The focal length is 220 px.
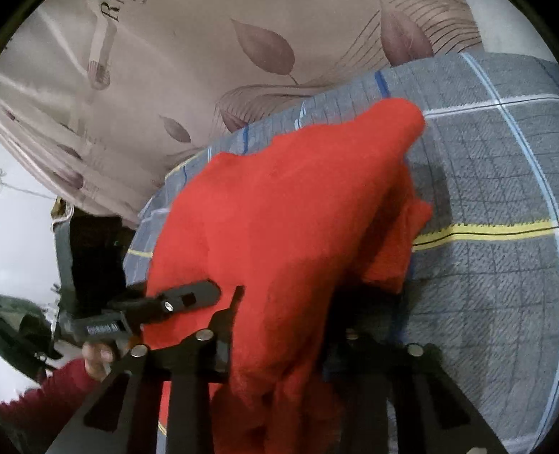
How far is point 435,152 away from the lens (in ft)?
0.382

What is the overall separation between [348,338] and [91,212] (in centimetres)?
131.6

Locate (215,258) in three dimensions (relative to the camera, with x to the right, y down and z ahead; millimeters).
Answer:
(-44, 21, 145)

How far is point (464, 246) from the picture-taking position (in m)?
0.082

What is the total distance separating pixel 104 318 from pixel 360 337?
158mm

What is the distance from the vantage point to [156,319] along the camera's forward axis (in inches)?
5.27

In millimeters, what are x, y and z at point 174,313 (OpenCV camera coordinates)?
(-80, 65, 145)

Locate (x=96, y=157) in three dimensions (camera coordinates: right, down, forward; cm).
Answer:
(-55.9, -22.1, 47.9)

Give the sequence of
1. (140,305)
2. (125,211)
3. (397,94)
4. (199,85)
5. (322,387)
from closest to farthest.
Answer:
(322,387), (140,305), (397,94), (199,85), (125,211)

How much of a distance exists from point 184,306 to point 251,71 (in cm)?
26.7

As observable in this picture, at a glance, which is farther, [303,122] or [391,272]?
[303,122]

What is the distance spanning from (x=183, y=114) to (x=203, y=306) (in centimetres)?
34.9

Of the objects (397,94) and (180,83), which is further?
(180,83)

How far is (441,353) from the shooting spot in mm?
67

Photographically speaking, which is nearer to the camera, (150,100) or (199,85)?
(199,85)

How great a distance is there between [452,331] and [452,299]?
16 millimetres

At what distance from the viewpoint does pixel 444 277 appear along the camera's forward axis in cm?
8.4

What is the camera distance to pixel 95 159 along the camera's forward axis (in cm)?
48.6

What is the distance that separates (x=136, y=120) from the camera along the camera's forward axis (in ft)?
1.177

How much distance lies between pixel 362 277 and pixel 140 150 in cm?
57.7

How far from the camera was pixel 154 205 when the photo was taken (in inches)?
22.07

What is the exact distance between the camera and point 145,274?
1.203ft

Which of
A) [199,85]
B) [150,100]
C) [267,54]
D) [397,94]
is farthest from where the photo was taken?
[150,100]
